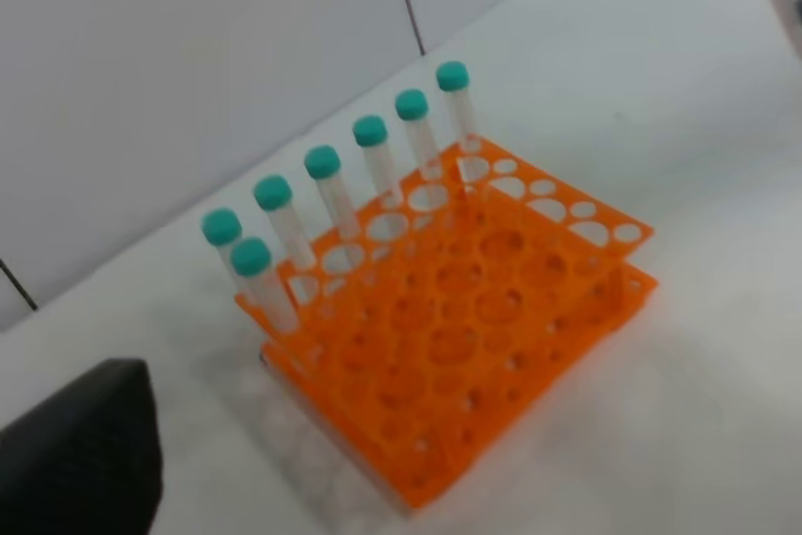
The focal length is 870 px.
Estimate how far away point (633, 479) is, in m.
0.389
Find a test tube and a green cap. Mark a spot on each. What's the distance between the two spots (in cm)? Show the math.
Test tube: pixel (263, 298), depth ~ 40.2 cm
Green cap: pixel (222, 227), depth ~ 43.9 cm
Difference in the image plane ~ 4.3 cm
Depth difference = 43.9 - 40.2 = 3.7 cm
Straight-line distance = sqrt(difference in the image plane**2 + depth difference**2) = sqrt(4.3**2 + 3.7**2) = 5.7 cm
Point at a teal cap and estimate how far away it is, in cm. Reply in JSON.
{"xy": [321, 161], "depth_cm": 47.4}
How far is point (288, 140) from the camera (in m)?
0.664
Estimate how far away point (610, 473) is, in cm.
39.3
